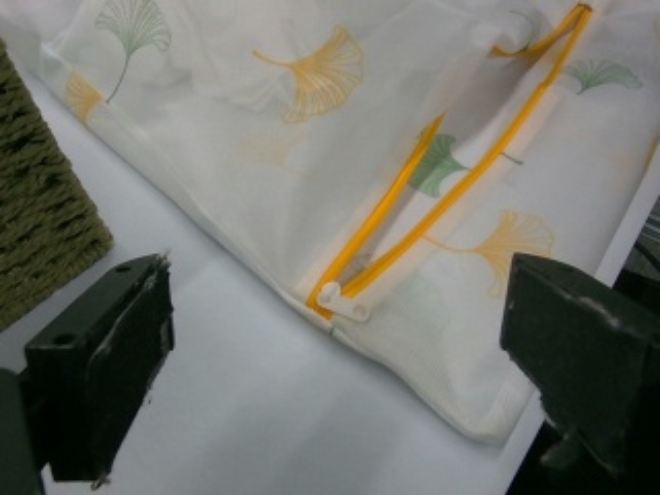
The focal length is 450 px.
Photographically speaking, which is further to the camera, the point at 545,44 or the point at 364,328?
the point at 545,44

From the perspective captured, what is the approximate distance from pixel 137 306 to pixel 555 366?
0.255 feet

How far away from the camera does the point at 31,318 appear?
0.601ft

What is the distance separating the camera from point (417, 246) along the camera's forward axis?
0.212 m

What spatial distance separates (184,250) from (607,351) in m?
0.172

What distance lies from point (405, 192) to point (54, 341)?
19.4 centimetres

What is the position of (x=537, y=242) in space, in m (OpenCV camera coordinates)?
(0.099, -0.002, 0.221)

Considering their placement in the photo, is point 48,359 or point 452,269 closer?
point 48,359

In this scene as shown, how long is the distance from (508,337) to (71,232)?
0.170 metres

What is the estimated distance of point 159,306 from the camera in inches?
3.59

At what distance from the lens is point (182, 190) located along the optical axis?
22.5 centimetres

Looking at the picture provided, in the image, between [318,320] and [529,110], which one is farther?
[529,110]

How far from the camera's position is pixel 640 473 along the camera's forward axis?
0.230 ft

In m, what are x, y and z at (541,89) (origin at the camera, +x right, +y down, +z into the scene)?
(0.139, -0.104, 0.301)

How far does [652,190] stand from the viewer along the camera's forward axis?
0.814ft

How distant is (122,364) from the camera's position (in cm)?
7.5

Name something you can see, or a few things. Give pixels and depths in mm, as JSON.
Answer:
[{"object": "orange zipper", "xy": [444, 196], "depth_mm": 234}]

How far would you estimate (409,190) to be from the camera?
0.236m
